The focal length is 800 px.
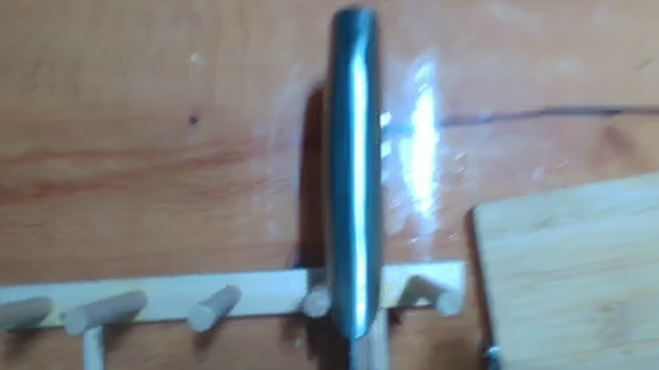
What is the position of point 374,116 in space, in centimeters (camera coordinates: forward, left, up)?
(29.1, -1.6, 2.5)

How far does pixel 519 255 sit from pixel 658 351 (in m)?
0.08

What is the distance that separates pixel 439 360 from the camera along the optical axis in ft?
1.24

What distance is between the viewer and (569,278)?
14.33 inches

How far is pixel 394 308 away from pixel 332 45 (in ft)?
0.47

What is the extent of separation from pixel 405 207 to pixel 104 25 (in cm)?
16.7

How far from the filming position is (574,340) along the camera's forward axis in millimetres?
362

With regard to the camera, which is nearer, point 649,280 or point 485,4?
point 649,280

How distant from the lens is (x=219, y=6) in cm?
38.9

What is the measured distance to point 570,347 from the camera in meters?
0.36

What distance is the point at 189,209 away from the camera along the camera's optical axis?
38.3 centimetres

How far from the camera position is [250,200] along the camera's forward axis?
1.259 ft

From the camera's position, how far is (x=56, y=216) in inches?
15.08

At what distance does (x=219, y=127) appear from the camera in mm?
386

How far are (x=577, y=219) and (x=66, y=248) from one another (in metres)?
0.24

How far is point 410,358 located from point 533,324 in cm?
5.9

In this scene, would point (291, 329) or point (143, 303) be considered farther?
point (291, 329)

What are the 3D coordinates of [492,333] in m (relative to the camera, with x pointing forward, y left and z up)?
(0.367, -0.075, -0.068)

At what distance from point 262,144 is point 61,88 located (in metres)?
0.10

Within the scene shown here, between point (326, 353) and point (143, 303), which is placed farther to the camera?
point (326, 353)

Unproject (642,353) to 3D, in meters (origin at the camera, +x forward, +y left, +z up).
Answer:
(0.362, -0.141, -0.076)
